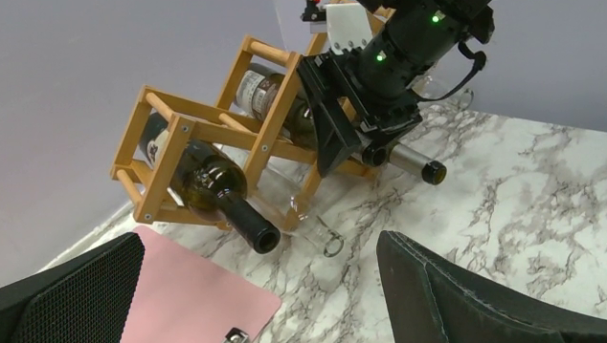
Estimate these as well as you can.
- What is the Euclidean distance between the spot at <433, 179> and the spot at <531, 257> (mm)? Say it as you would aloud.
- One hundred forty-one millimetres.
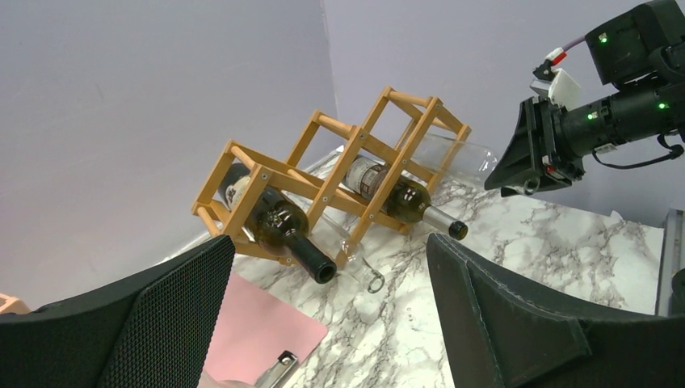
- What is the Euclidean distance between the spot at <361, 271> and the spot at <520, 39> (mm)? Say it as you would aloud.
- Four hundred ninety-seven millimetres.
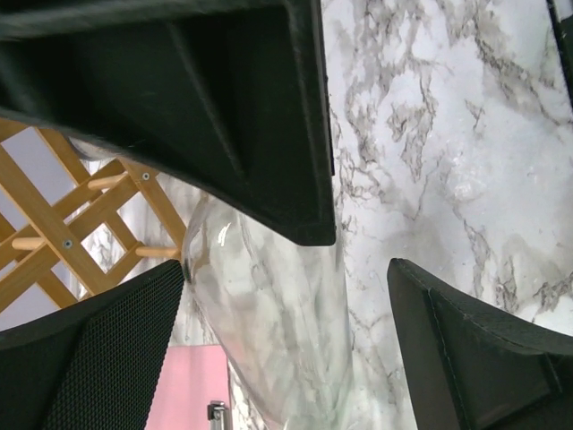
- What is the Euclidean distance between the spot at <313, 124> and the spot at <390, 342> (mm)? Say it as you would aloud.
- Two hundred seventy-two millimetres.
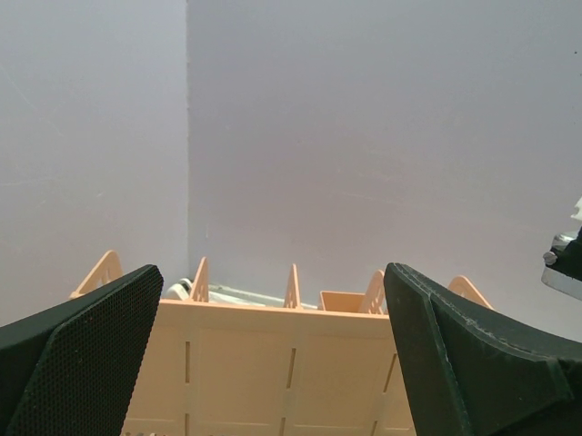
- What is the Euclidean distance between the spot at <129, 94> and the spot at <7, 339> (mm)? Say it as you would aloud.
- Five hundred fifteen millimetres.
